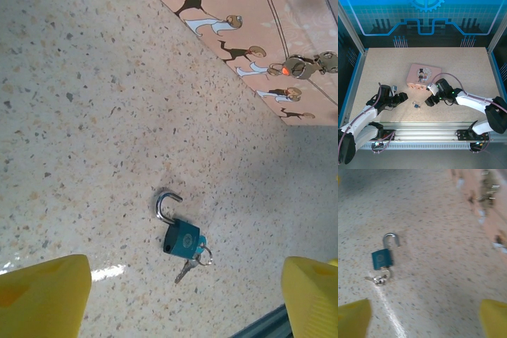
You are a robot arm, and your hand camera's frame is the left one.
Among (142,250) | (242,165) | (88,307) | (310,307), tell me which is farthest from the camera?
(242,165)

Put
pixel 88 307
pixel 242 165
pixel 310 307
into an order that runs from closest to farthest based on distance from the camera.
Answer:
1. pixel 310 307
2. pixel 88 307
3. pixel 242 165

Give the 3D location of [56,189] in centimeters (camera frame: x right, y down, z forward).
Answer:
(-5.6, 1.0, 14.0)

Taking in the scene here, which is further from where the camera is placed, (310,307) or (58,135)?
(58,135)

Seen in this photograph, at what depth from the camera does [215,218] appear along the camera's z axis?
230 mm

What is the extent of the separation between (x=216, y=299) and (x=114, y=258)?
0.126 meters

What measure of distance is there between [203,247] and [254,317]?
15.2 centimetres

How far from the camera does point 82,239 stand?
152 millimetres

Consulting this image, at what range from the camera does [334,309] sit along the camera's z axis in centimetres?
6.1

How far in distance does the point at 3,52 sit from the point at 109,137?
2.41 inches

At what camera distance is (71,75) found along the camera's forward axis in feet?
0.453

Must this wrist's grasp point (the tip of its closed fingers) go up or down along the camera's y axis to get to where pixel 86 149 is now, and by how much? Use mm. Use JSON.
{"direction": "up", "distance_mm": 44}

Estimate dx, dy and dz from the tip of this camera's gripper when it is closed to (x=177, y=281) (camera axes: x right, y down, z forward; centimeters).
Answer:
(0.1, 5.1, 11.5)

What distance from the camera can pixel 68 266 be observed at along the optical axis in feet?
0.265

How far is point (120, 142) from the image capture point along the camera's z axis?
161 millimetres

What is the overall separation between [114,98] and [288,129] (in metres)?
0.218

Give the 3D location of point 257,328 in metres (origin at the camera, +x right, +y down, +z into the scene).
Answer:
(0.102, 0.184, 0.309)

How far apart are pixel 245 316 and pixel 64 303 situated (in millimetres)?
265

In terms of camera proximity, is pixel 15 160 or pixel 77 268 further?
pixel 15 160

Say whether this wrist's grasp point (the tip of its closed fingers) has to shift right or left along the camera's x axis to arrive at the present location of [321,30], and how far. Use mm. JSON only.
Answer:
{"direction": "right", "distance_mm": 77}

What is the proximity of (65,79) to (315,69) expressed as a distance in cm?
15.6

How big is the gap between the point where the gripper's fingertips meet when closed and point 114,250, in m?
0.085

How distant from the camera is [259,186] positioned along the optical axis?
0.271m

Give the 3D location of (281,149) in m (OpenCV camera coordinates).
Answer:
(0.123, -0.021, 0.293)

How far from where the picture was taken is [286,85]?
0.211 meters

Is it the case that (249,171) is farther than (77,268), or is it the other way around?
(249,171)

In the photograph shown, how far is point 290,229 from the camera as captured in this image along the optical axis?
33.5 cm
